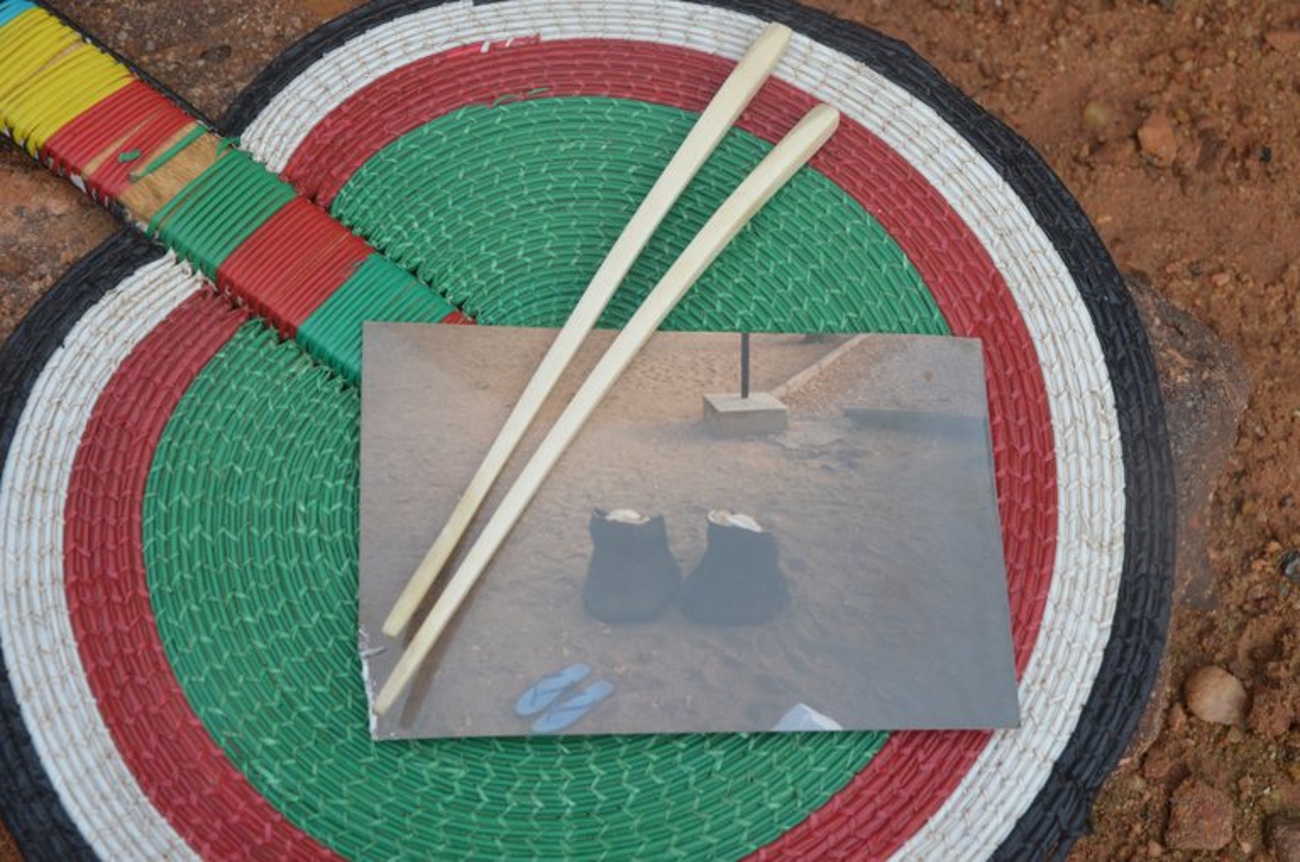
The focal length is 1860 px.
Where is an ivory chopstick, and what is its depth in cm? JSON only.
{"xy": [596, 303], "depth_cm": 45.3}
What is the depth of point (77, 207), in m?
0.482
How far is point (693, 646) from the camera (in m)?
0.436
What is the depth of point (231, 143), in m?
0.474
